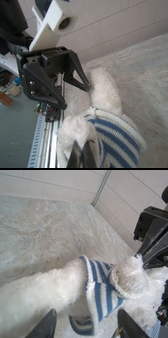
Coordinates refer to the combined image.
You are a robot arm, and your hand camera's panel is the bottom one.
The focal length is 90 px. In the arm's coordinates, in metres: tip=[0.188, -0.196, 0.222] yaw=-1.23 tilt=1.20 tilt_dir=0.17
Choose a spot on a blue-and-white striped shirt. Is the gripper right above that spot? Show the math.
Blue-and-white striped shirt: at (102, 286)
Where the gripper would land: (51, 333)
Offset right in the picture ≈ 0.020 m
Offset up in the picture ≈ 0.028 m
Picture right, in the arm's axes = (cos(yaw), sin(yaw)) = (cos(-1.23), sin(-1.23)) = (0.334, -0.942)
Picture up, in the arm's axes = (-sin(yaw), cos(yaw)) = (0.942, 0.334)
Move = offset right × picture right + offset up × picture up = 0.020 × (0.334, -0.942) + 0.028 × (0.942, 0.334) = (0.033, -0.009) m
New position = tip + move = (0.188, -0.196) + (0.033, -0.009) = (0.221, -0.205) m
Distance to move = √(0.033² + (-0.009)²) = 0.034 m
Lined up (within 0.02 m)? 0.034 ≥ 0.02, so no
